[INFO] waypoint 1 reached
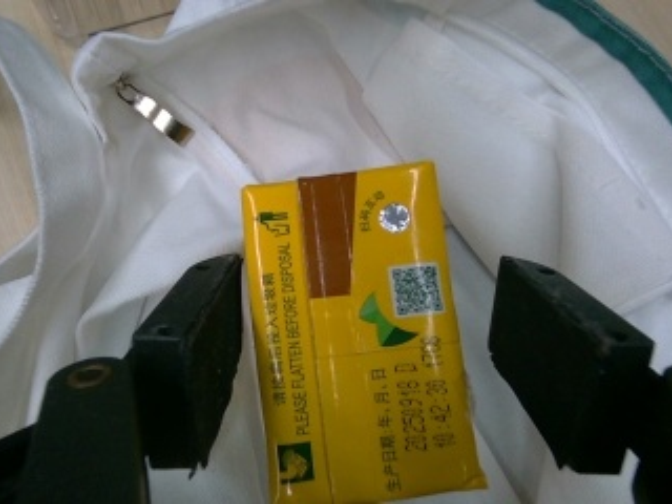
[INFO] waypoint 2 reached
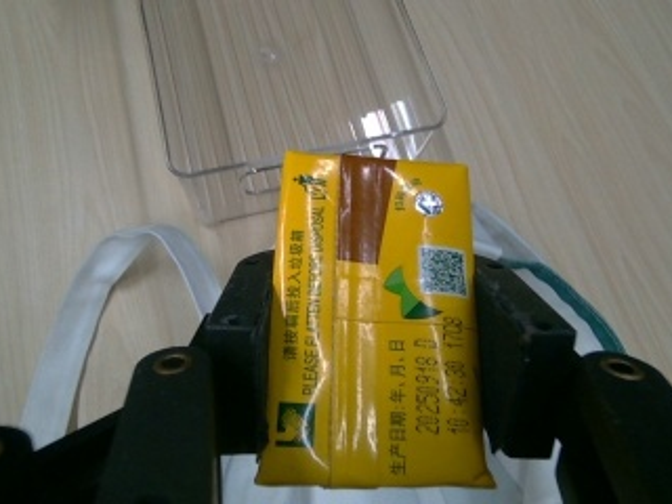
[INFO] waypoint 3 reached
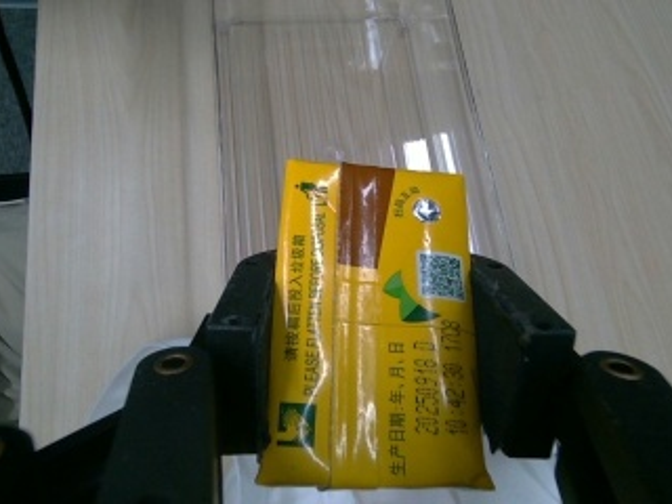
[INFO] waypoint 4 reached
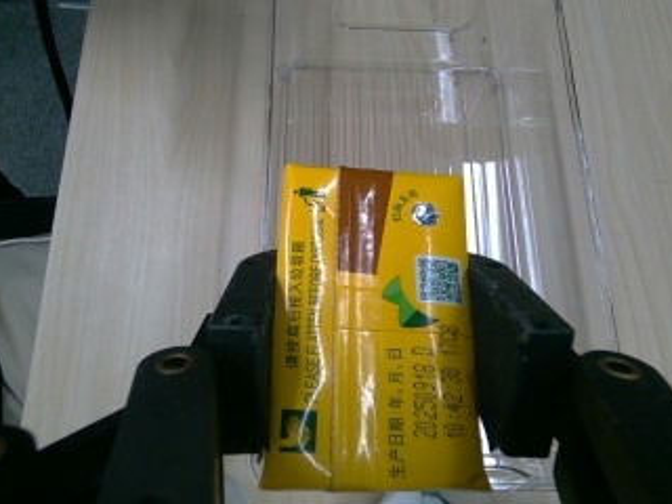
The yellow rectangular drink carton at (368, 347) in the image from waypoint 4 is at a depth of 8.1 cm.
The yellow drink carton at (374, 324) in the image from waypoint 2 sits 8.2 cm from the camera.
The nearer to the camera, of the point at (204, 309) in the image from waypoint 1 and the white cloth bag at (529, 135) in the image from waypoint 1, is the point at (204, 309) in the image from waypoint 1.
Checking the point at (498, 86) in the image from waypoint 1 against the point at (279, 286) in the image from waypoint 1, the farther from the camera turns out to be the point at (498, 86) in the image from waypoint 1.
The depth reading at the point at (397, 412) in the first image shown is 8.4 cm.
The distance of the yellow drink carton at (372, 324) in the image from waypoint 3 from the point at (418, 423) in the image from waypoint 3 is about 1.8 cm.
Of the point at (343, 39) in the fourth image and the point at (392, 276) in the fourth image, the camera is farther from the point at (343, 39) in the fourth image.
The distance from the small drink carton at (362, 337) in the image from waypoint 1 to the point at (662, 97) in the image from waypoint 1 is 14.7 cm.
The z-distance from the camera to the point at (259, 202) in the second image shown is 31.0 cm.
